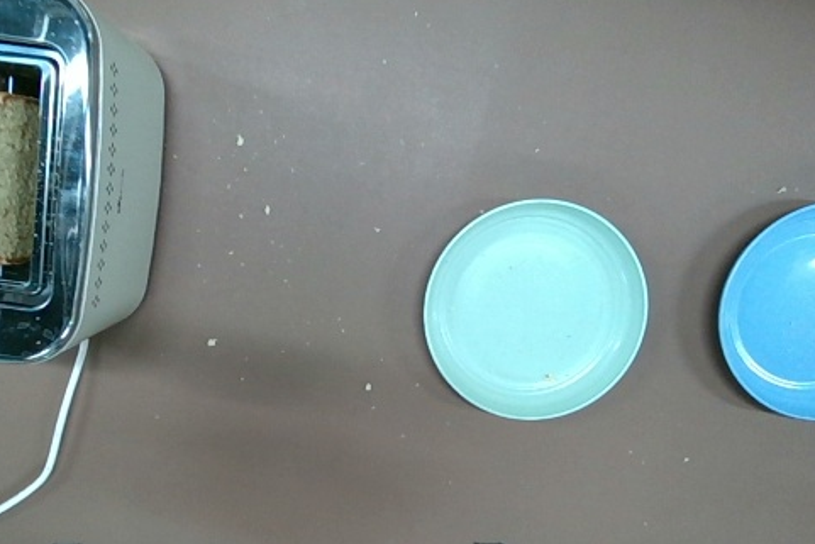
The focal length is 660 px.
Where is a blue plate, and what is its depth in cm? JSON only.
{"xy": [800, 312], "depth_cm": 58.4}
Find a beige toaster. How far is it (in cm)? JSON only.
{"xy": [122, 166], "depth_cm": 46.7}
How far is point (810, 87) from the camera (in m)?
0.563
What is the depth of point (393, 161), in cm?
58.0
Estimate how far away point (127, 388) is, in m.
0.618
